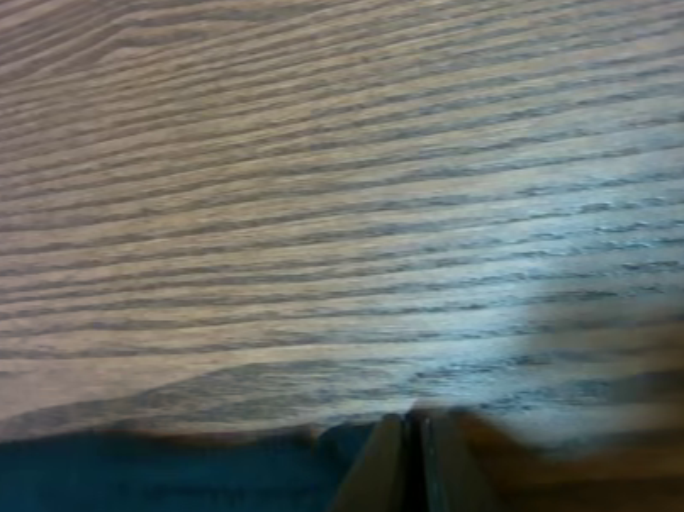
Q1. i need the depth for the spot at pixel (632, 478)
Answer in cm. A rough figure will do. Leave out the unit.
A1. 9

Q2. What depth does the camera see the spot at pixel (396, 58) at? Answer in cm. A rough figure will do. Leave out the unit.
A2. 12

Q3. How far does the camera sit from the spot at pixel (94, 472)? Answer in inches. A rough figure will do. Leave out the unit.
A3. 5

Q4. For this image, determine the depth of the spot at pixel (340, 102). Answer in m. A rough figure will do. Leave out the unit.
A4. 0.12

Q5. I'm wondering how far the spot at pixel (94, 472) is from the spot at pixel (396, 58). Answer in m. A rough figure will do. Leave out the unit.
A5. 0.11

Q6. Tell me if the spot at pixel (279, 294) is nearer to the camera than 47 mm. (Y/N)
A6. N

